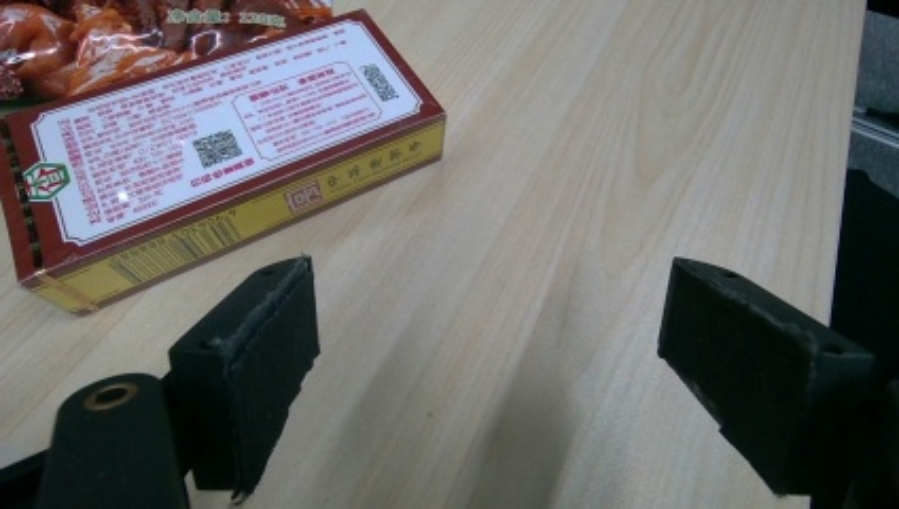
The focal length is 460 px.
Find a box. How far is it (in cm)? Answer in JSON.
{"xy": [160, 168], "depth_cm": 12.8}
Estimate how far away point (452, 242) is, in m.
0.150
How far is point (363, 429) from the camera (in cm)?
12.2
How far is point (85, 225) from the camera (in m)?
0.118
